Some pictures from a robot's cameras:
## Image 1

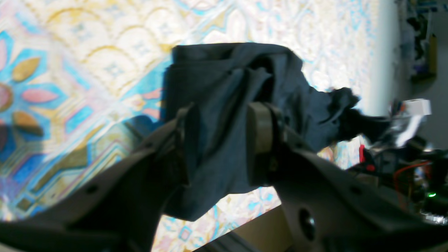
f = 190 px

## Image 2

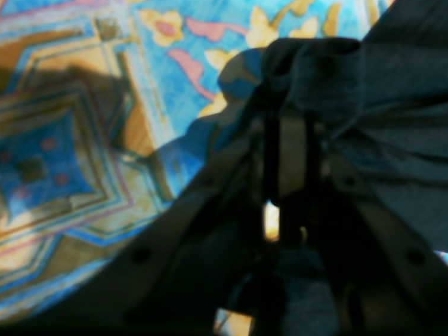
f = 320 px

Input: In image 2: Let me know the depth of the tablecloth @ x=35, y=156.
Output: Somewhere near 0.127 meters.
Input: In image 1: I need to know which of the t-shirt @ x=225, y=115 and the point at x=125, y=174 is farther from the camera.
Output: the t-shirt @ x=225, y=115
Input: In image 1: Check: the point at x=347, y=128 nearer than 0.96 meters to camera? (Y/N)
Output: Y
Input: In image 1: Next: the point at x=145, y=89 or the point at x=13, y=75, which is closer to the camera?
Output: It's the point at x=13, y=75.
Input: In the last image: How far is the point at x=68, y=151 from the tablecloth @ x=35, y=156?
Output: 0.010 meters or so.
